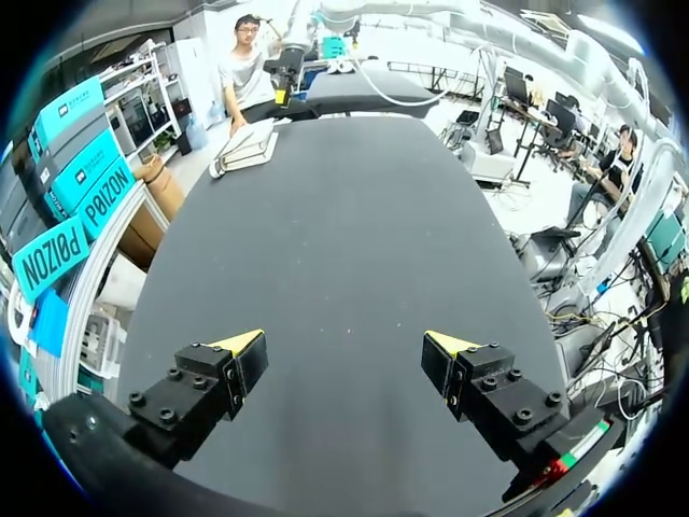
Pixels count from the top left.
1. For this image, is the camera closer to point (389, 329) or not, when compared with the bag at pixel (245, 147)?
yes
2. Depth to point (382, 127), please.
61.4 centimeters
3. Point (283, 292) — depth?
29.5 centimeters
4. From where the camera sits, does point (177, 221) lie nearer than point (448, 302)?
no
